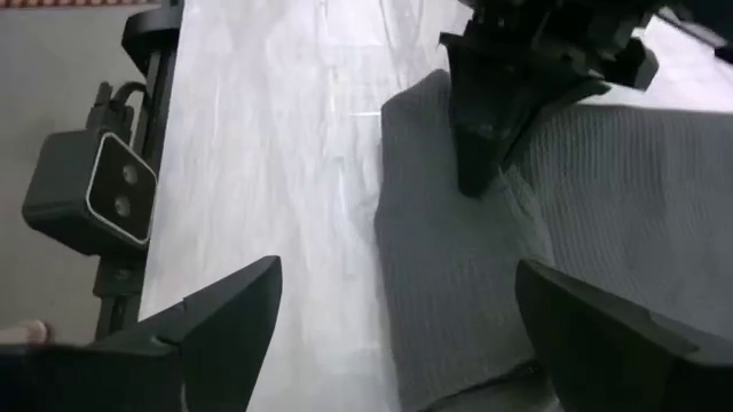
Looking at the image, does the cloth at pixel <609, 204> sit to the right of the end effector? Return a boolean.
True
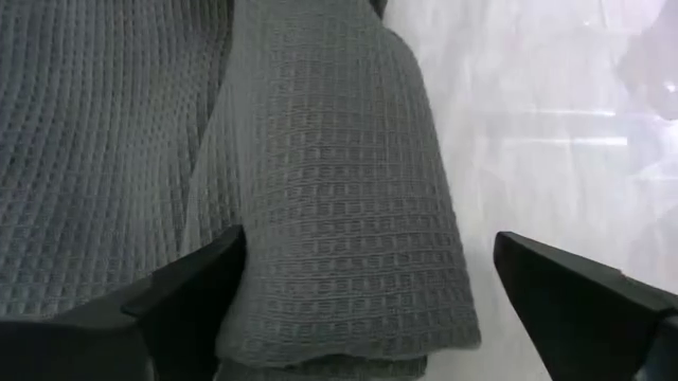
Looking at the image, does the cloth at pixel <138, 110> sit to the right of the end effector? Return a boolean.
False
